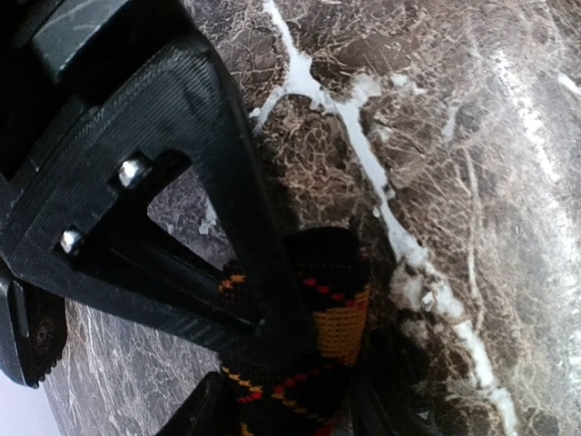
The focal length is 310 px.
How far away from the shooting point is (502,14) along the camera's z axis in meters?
0.068

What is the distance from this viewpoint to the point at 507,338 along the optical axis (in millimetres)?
71

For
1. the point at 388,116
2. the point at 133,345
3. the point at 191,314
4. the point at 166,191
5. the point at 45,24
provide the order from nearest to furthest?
1. the point at 45,24
2. the point at 191,314
3. the point at 388,116
4. the point at 166,191
5. the point at 133,345

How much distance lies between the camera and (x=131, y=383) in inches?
7.16

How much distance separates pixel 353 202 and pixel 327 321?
0.131 feet

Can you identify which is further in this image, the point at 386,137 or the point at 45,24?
the point at 386,137

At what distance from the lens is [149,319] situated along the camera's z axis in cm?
6.7

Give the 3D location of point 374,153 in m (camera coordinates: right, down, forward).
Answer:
(0.029, -0.021, 0.095)

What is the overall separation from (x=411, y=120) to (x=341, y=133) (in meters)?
0.024

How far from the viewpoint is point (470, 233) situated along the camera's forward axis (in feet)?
0.258

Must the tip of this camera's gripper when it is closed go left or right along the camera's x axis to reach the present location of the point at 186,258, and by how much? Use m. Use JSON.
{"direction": "left", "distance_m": 0.032}

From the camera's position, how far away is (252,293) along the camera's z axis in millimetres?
70

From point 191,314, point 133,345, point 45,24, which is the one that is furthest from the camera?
point 133,345

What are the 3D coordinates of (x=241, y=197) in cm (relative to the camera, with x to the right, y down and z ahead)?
(-0.8, -0.4, 5.8)

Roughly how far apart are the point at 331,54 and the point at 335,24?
13mm

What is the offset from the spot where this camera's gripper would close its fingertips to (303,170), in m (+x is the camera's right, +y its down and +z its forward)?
(0.005, -0.069, 0.018)

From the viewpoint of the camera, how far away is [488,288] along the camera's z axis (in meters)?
0.075

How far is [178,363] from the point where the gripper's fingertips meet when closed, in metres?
0.087

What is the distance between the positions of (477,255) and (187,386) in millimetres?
150

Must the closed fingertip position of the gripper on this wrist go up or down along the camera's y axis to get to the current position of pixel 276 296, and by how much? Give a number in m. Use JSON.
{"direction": "up", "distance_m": 0.034}

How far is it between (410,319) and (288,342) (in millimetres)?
40

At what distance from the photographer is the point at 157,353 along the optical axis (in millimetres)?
160

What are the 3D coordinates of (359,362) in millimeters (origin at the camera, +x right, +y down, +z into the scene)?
(23, 44, 87)

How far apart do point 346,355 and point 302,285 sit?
25mm

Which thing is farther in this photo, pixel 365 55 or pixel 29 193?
pixel 365 55

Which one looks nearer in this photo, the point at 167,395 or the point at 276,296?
the point at 276,296

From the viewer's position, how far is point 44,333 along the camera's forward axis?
0.087 m
